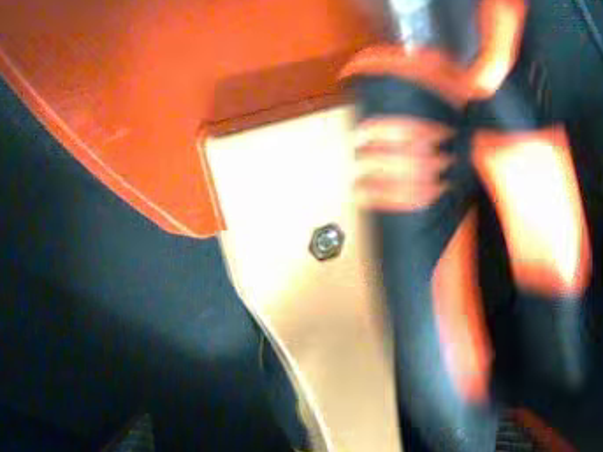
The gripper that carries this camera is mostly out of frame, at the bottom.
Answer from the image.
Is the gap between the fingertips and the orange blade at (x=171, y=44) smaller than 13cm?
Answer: Yes
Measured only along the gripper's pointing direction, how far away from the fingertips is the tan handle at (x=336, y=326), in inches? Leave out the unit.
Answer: 1.0
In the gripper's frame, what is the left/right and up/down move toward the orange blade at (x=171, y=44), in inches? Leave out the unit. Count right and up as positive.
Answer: -1.0, 2.3
